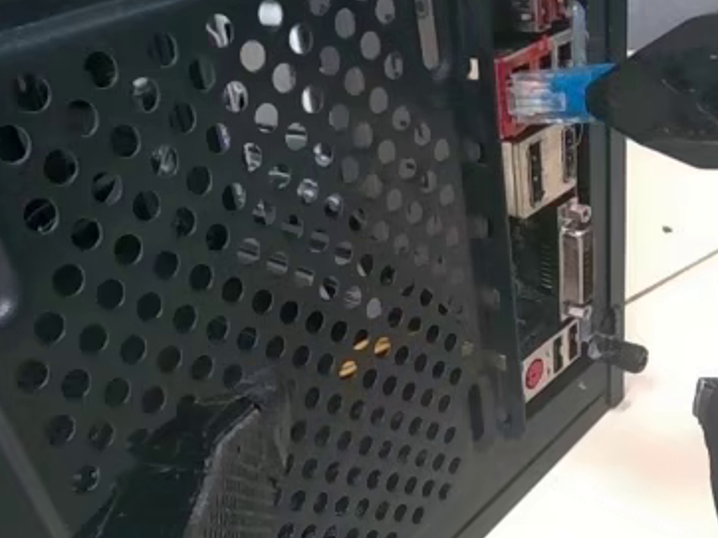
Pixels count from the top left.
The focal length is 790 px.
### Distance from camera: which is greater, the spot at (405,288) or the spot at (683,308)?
the spot at (683,308)

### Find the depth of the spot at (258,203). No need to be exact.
roughly 14cm

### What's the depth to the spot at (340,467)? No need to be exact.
roughly 17cm

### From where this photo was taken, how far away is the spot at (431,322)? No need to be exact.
roughly 18cm

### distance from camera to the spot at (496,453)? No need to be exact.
roughly 22cm

